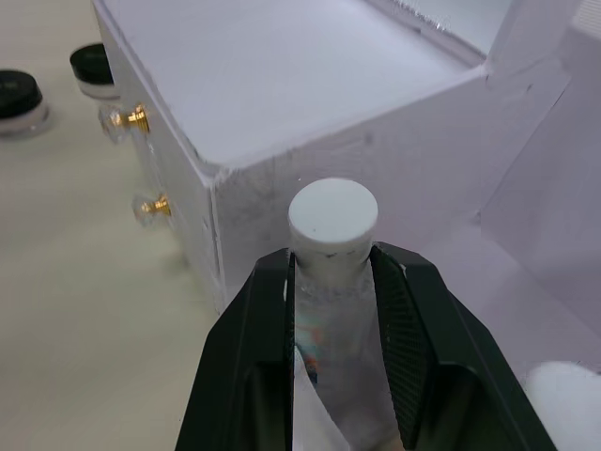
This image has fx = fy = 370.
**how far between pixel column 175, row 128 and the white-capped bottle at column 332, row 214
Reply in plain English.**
Roughly 0.061 meters in a straight line.

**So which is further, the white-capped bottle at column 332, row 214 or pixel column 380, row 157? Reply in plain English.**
Pixel column 380, row 157 is deeper.

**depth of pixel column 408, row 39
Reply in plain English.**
Approximately 0.163 meters.

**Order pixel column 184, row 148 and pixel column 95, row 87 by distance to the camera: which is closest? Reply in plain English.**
The closer one is pixel column 184, row 148.

